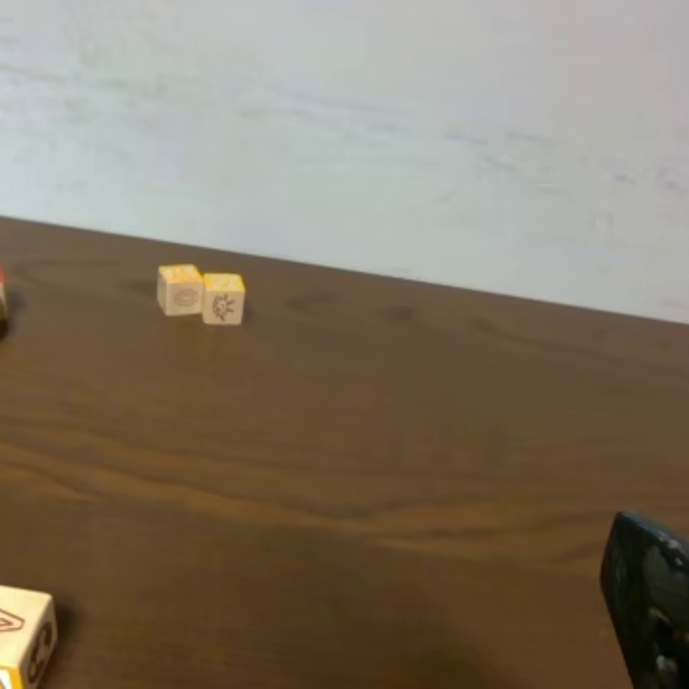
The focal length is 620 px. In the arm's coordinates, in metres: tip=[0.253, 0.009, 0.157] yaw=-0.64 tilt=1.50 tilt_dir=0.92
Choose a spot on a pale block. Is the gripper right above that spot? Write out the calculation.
Pale block: pixel (180, 284)
Where the gripper would land: below the picture
Error right in the picture ≈ -0.068 m
Error up in the picture ≈ 0.367 m
Picture right, in the arm's axes = (cos(yaw), sin(yaw)) = (cos(-0.64), sin(-0.64)) = (0.802, -0.597)
Picture up, in the arm's axes = (-sin(yaw), cos(yaw)) = (0.597, 0.802)
Move = error right × picture right + error up × picture up = -0.068 × (0.802, -0.597) + 0.367 × (0.597, 0.802) = (0.165, 0.335) m
New position = tip + move = (0.253, 0.009) + (0.165, 0.335) = (0.418, 0.344) m
Length of the move = √(0.165² + 0.335²) = 0.373 m
Lined up (within 0.02 m)? 0.373 ≥ 0.02, so no
